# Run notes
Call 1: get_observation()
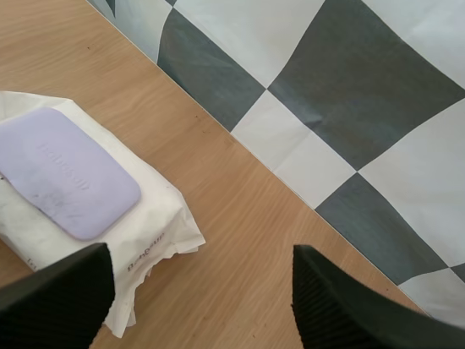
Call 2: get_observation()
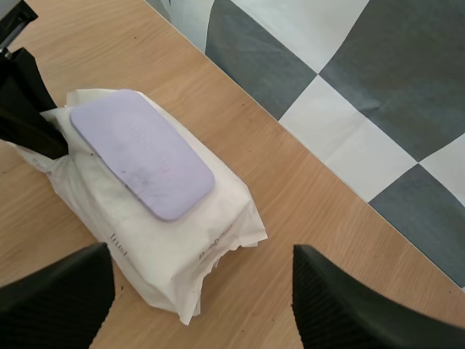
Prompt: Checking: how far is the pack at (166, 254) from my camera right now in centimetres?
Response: around 23.8 centimetres

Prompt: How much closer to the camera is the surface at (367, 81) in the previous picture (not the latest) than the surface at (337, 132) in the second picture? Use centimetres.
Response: 6.7 centimetres

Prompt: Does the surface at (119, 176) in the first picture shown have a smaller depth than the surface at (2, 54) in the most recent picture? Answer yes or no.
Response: no

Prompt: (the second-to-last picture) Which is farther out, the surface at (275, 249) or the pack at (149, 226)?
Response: the surface at (275, 249)

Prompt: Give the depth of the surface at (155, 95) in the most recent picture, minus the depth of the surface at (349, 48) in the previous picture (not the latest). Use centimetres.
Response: 5.9 centimetres

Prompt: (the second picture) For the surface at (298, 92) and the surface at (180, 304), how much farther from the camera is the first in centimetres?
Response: around 16.0 centimetres

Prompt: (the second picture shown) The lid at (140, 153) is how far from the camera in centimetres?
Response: around 25.6 centimetres

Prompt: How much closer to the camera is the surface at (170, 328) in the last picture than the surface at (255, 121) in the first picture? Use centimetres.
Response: 15.7 centimetres

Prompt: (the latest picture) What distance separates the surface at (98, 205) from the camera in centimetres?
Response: around 23.5 centimetres

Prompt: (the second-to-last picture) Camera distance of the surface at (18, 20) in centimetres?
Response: around 38.9 centimetres

